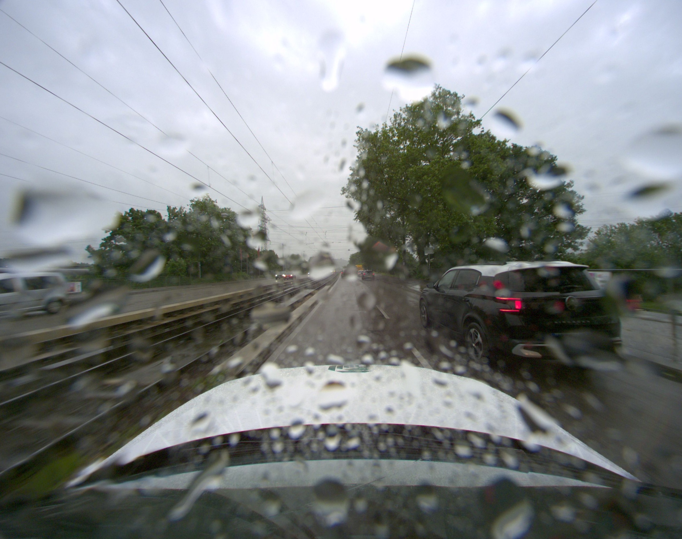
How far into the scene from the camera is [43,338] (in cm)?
658

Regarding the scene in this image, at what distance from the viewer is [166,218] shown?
38.0 metres

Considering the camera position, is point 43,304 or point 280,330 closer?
point 280,330

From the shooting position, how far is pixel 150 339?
6.22 metres

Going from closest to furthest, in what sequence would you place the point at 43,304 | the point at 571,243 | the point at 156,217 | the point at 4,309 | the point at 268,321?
the point at 268,321 → the point at 4,309 → the point at 43,304 → the point at 571,243 → the point at 156,217

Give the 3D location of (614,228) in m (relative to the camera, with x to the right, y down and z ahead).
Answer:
(44.51, -6.53, 42.29)

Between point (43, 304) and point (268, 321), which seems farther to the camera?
point (43, 304)

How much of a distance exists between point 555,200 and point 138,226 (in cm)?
5243

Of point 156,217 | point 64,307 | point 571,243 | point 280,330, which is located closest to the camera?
point 280,330

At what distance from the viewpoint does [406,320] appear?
24.7ft

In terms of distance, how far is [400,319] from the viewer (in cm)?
782

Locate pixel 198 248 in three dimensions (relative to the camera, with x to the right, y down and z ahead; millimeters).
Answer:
(-21961, -2841, 37982)

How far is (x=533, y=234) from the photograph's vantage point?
1045 inches

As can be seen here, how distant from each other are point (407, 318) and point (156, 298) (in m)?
17.7

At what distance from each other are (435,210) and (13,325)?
2741cm

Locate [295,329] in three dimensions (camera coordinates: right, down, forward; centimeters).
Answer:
(-131, 157, 660)

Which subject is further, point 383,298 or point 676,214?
point 676,214

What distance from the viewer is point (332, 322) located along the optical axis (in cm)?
745

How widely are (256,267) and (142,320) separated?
216 ft

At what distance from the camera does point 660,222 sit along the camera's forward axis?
42674mm

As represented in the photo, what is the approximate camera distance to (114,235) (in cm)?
3523

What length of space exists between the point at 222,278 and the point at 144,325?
38.0 m

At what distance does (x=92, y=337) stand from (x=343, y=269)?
125 feet
